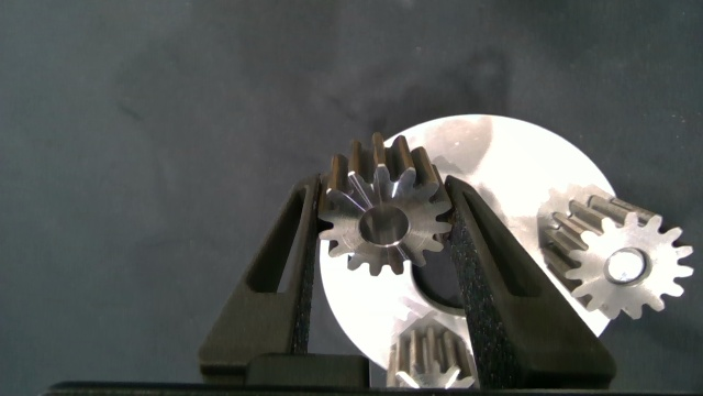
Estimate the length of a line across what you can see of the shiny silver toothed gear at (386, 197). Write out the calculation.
Real size ~ 4.4 cm
Endpoints: (377, 274), (394, 141)
Size in the image = sqrt((394 - 377)**2 + (274 - 141)**2) = 134 px
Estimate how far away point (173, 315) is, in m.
0.201
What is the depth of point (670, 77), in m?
0.144
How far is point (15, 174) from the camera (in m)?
0.198
